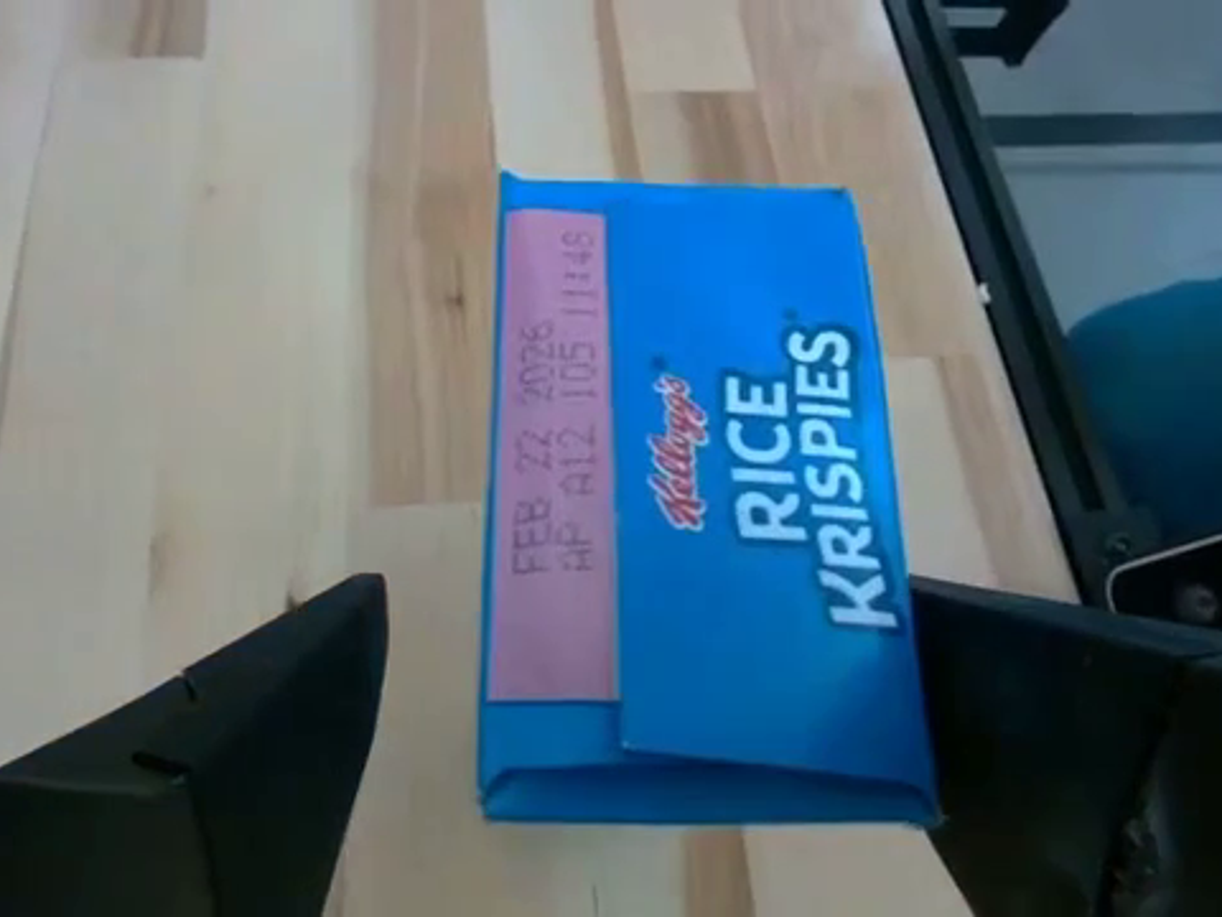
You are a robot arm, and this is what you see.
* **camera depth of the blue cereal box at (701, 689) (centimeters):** 7.9
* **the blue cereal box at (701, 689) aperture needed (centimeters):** 4.3
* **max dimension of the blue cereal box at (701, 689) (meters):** 0.073
